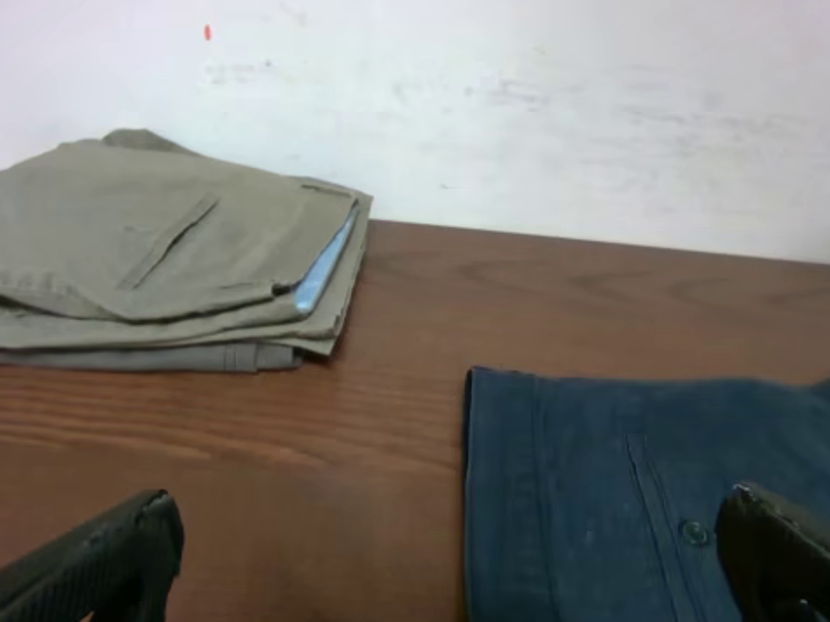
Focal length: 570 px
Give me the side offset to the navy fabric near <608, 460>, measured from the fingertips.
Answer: 91 mm to the right, more or less.
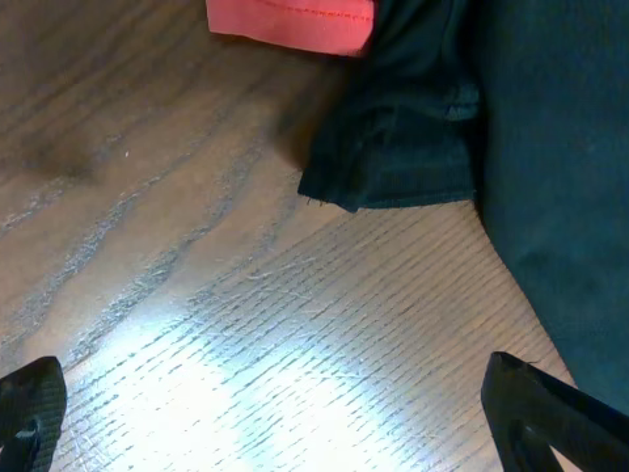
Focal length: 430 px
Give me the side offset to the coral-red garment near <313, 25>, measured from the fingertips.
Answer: 14 mm to the right, more or less.
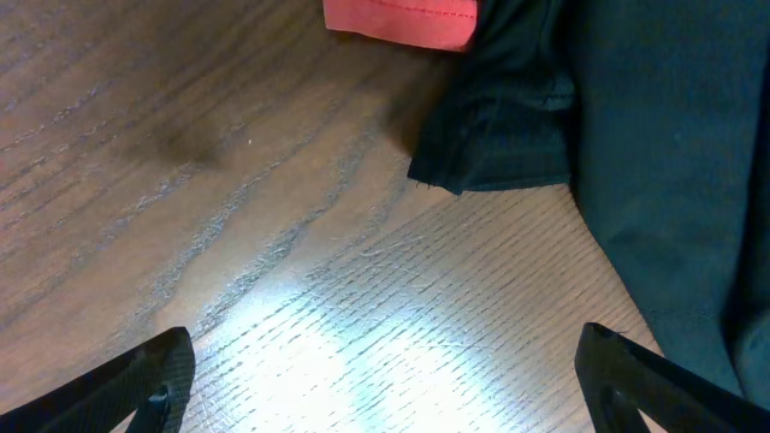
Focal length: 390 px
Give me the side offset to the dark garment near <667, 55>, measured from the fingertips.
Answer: 105 mm to the right, more or less.
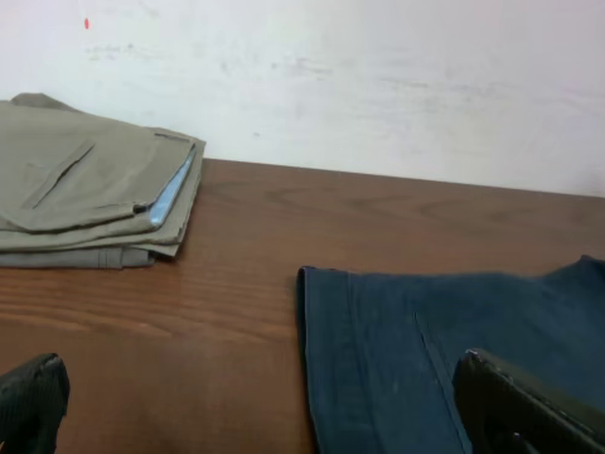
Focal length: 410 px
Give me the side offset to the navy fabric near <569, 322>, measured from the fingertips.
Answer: 275 mm to the right, more or less.
